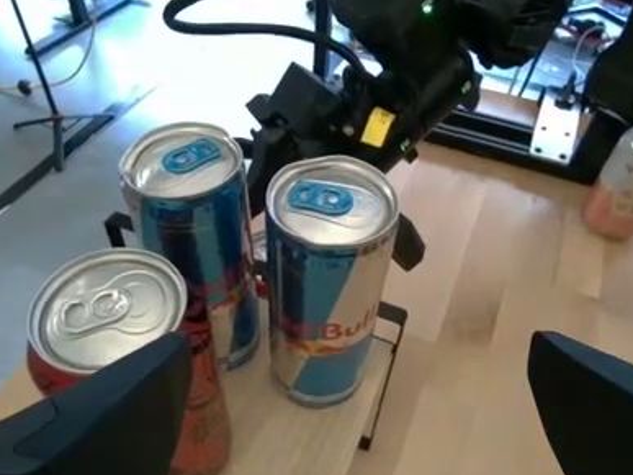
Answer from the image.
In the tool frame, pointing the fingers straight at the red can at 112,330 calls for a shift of 8cm left and 3cm down.
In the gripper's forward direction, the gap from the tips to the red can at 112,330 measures 6cm.
